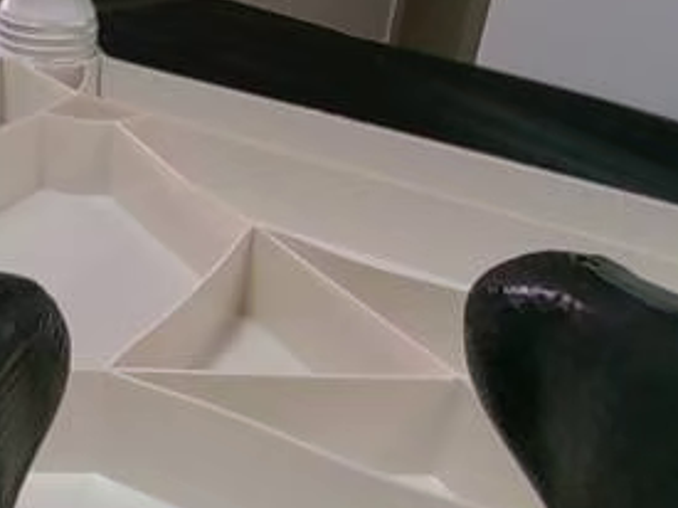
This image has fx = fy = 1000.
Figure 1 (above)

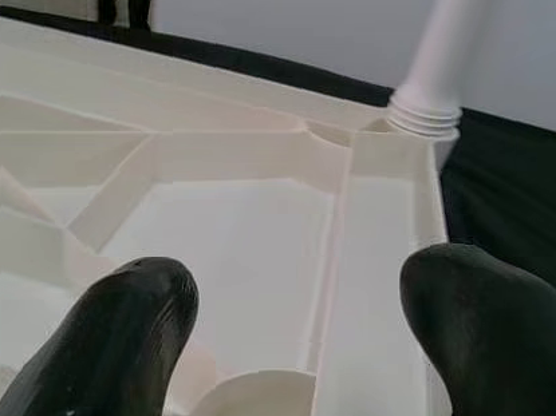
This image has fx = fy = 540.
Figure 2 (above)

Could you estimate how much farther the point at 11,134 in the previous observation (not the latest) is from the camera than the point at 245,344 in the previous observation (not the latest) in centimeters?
6.1 cm
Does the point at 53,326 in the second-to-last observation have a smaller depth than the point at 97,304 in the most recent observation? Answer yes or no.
No
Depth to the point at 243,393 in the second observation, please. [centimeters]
15.1 cm
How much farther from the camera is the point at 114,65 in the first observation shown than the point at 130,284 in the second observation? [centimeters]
35.5 cm
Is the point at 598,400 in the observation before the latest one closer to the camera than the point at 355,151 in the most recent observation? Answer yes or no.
Yes
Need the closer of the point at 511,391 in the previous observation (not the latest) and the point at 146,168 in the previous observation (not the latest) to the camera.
The point at 511,391 in the previous observation (not the latest)
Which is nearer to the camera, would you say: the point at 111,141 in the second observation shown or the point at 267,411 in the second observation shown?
The point at 267,411 in the second observation shown
